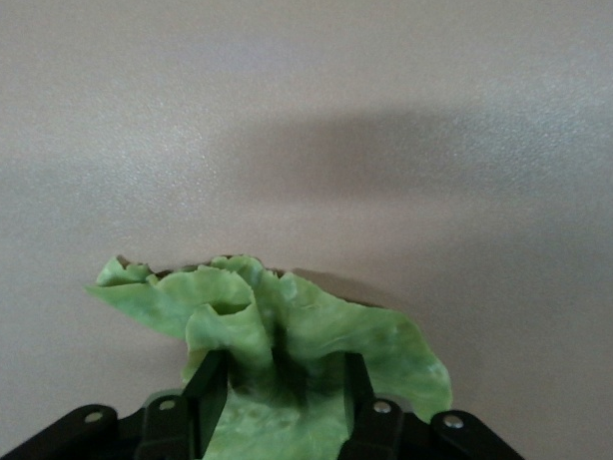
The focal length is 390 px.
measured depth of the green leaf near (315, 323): 0.138 m
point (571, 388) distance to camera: 0.153 m
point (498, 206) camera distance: 0.140 m
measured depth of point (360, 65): 0.132 m
